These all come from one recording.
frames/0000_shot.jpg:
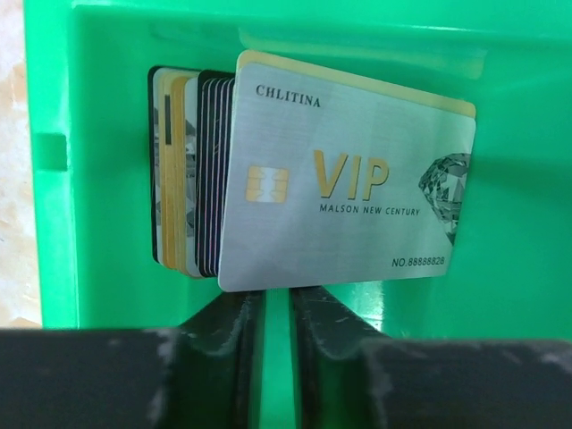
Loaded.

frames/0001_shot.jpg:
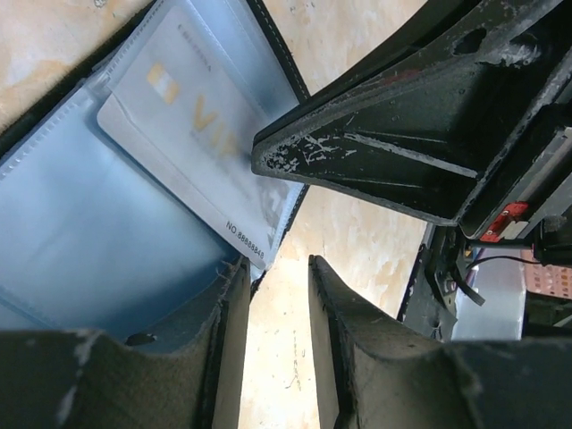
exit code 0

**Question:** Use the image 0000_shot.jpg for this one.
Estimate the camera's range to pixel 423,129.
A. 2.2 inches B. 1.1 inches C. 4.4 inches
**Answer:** C. 4.4 inches

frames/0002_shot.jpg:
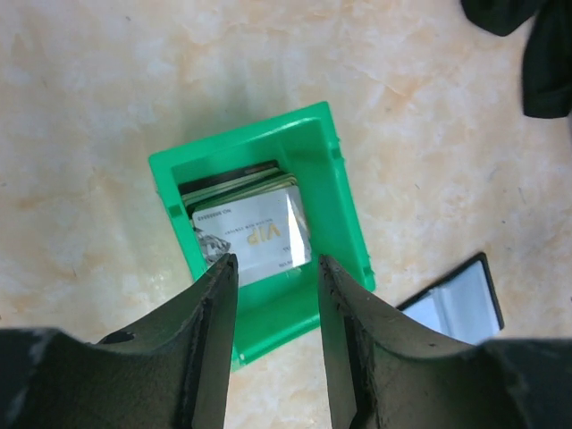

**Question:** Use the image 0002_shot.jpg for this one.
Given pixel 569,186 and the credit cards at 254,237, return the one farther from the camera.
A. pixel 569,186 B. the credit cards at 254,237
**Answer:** A. pixel 569,186

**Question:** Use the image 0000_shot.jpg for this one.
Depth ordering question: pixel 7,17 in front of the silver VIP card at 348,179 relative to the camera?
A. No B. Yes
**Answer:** A. No

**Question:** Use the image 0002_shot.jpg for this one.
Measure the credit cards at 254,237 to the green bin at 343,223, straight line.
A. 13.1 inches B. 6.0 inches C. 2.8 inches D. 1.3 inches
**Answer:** C. 2.8 inches

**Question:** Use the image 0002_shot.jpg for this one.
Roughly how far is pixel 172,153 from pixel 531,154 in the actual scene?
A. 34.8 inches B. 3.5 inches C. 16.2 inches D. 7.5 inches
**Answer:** C. 16.2 inches

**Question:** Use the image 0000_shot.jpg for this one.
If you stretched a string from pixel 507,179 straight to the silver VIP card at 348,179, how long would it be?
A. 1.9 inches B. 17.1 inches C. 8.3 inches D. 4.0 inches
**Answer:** A. 1.9 inches

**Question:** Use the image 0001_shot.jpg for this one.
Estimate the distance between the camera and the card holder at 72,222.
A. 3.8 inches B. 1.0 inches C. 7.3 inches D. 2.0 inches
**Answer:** A. 3.8 inches

